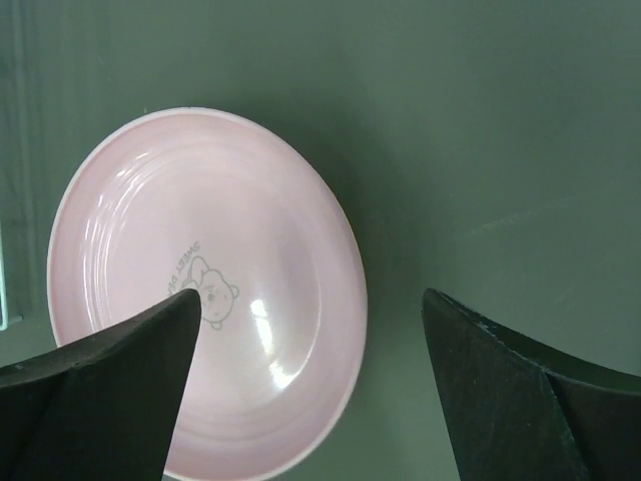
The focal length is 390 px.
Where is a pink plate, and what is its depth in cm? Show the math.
Pixel: (192, 197)
Endpoints: (95, 150), (331, 427)
Span in the image = sqrt((331 - 95)^2 + (427 - 150)^2) = 364 px
Actual span ≈ 19.2 cm
Distance from the camera = focal length * actual span / span in the image = 390 * 19.2 / 364 = 20.6 cm
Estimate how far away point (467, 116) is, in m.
0.19
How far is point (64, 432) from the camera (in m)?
0.07
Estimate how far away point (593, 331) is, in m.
0.18
